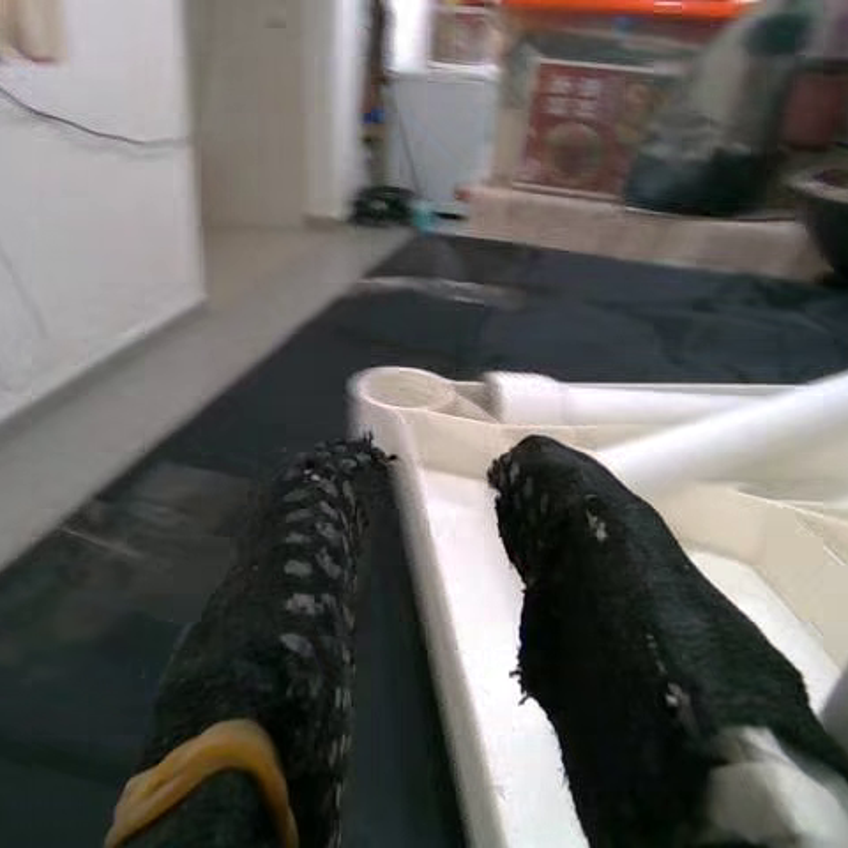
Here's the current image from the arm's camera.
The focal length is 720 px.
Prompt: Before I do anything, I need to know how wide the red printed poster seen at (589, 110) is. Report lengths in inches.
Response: 6in

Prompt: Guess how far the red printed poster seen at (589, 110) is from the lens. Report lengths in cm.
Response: 102cm

